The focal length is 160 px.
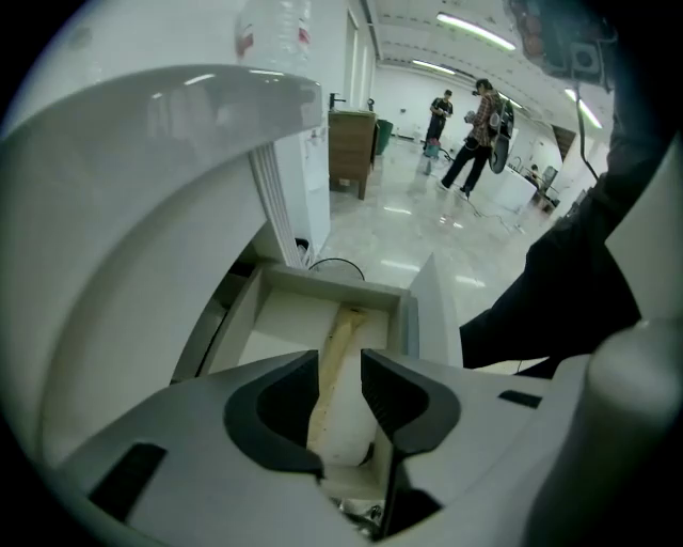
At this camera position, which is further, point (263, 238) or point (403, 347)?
point (263, 238)

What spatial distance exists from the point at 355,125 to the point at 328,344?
56.08 inches

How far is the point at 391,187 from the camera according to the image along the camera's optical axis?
1.73 metres

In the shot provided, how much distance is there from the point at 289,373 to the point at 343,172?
1534 millimetres

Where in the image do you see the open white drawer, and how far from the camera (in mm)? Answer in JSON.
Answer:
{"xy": [319, 281], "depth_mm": 226}

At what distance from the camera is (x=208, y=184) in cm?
9.3

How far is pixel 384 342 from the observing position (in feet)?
0.75

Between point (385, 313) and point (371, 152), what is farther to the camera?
point (371, 152)

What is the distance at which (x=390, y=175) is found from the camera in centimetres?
197.1

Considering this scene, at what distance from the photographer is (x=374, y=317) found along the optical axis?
0.820 feet

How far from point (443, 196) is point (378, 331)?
7.320 ft

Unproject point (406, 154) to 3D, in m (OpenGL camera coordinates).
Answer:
(1.387, 2.568, -2.909)

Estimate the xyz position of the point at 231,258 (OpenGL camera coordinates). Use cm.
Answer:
(-10.6, 1.4, -13.6)

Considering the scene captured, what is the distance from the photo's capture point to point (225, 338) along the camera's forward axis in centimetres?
16.3

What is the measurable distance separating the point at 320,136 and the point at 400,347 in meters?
0.82

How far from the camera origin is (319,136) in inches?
22.68

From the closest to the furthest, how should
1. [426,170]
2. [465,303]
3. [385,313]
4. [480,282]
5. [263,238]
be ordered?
1. [263,238]
2. [385,313]
3. [465,303]
4. [480,282]
5. [426,170]

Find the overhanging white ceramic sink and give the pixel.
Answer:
(160, 160)

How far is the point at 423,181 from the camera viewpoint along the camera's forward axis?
1.98m
